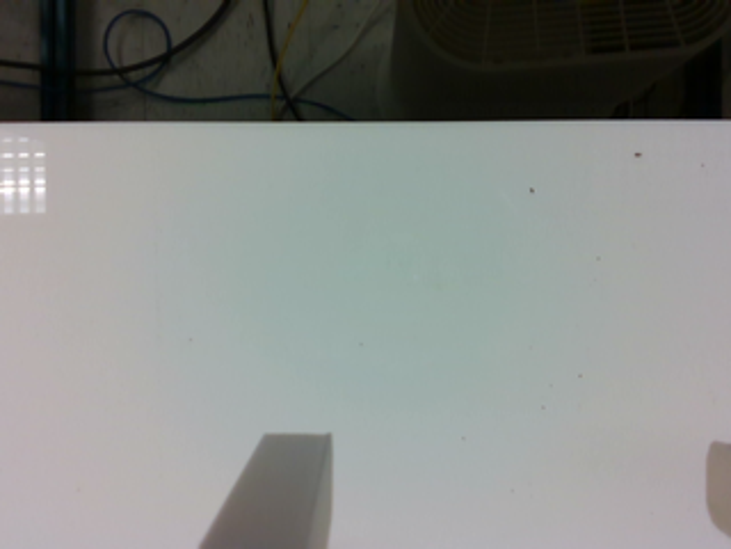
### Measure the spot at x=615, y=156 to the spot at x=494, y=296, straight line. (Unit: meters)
0.079 meters.

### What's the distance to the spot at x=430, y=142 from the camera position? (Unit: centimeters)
30.1 centimeters.

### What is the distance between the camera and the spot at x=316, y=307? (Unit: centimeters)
30.1 centimeters.

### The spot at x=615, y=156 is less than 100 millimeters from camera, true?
Nope.

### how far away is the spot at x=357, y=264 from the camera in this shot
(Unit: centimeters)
30.1 centimeters.

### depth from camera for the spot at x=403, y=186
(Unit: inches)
11.8 inches.

